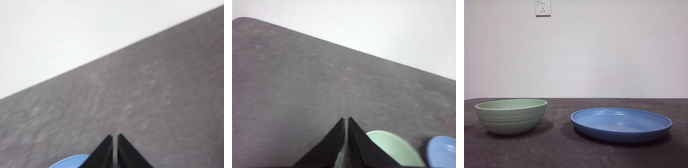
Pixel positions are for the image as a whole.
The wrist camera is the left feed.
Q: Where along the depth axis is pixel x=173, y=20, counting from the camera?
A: 66.5 cm
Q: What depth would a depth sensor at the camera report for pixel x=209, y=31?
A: 54.9 cm
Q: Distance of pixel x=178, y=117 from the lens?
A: 36.6 cm
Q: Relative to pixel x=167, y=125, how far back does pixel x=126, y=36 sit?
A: 34.5 cm
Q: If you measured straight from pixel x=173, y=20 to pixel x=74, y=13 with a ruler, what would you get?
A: 32.2 cm
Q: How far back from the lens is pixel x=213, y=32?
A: 53.4 cm
